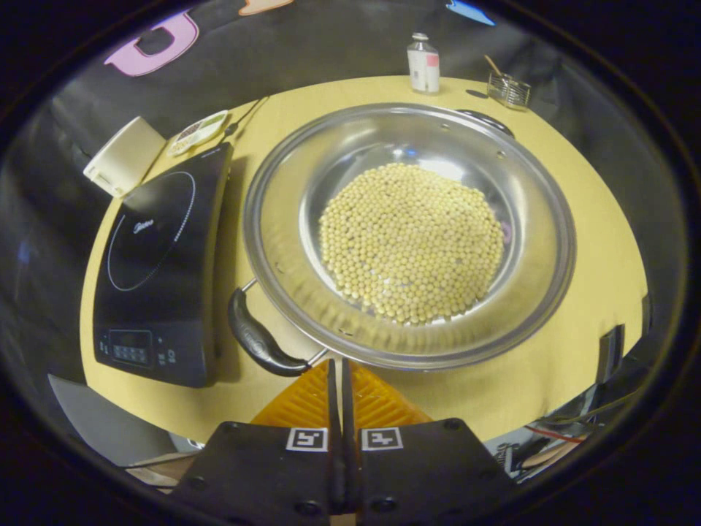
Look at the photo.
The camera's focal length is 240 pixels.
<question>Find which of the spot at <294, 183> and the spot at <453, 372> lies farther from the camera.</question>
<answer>spot at <294, 183></answer>
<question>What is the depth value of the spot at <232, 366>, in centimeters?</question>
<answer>19.7</answer>
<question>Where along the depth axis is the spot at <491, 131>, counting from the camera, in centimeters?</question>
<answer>17.7</answer>
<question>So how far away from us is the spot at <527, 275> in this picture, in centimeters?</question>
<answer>16.3</answer>
